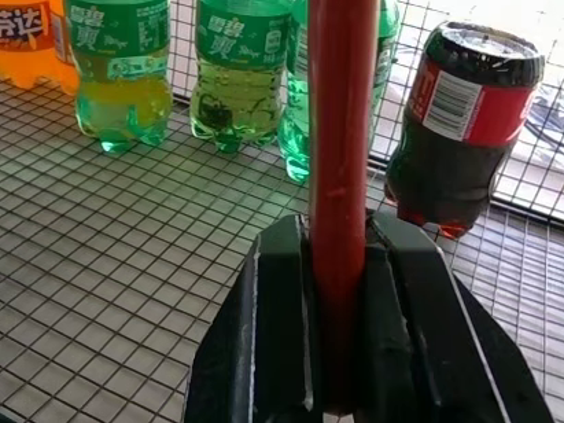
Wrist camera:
Q: How much more distant than the spot at [45, 284] is the spot at [92, 146] (cm)?
A: 10.7 cm
Q: How much more distant than the spot at [88, 393] is the spot at [233, 80] (cm)?
A: 12.0 cm
Q: How much more distant than the spot at [452, 283] is the spot at [77, 0] (cm)?
A: 22.8 cm
Q: Give an estimate of the distance between the spot at [77, 0] and the spot at [452, 283]. In cm, please.
A: 29.8 cm
Q: Compute the depth of the spot at [491, 371] in camera coordinates. In cm, please.
A: 6.2 cm
Q: How far is the spot at [491, 371] away from the spot at [233, 80] (cm)?
A: 29.5 cm
